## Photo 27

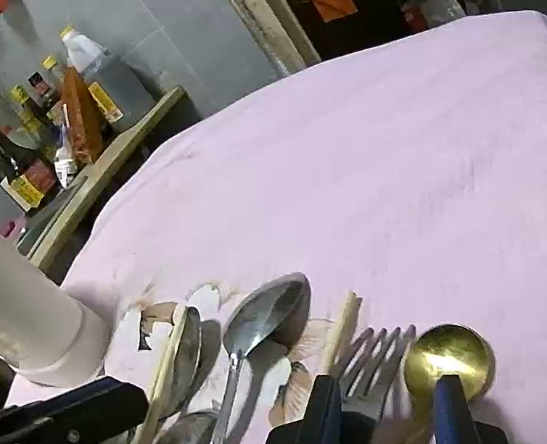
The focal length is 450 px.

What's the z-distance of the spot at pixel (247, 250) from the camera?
9.9 inches

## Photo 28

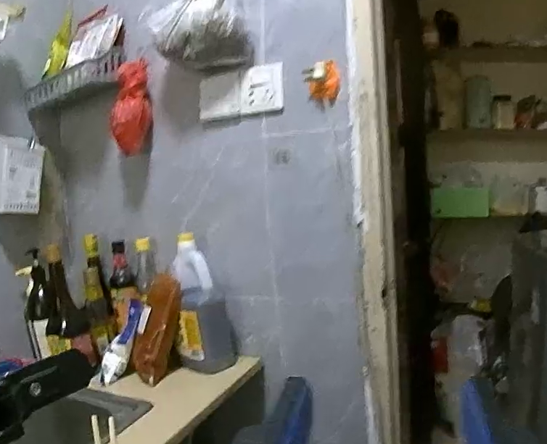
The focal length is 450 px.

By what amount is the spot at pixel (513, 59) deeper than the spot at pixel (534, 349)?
28.1 inches

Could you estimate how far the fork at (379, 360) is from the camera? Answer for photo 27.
5.8 inches

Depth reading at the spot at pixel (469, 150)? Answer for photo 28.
74.0 inches

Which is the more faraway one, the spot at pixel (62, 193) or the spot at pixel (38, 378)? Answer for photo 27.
The spot at pixel (62, 193)

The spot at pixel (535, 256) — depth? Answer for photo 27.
5.5 inches

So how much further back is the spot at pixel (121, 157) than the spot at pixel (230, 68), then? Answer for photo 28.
5.8 inches

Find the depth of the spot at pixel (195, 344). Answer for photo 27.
8.2 inches

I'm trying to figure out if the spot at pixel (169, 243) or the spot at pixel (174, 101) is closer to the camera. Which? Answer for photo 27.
The spot at pixel (169, 243)

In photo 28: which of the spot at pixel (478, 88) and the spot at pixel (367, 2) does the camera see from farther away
The spot at pixel (478, 88)

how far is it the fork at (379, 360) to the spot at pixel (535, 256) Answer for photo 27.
2.7 inches

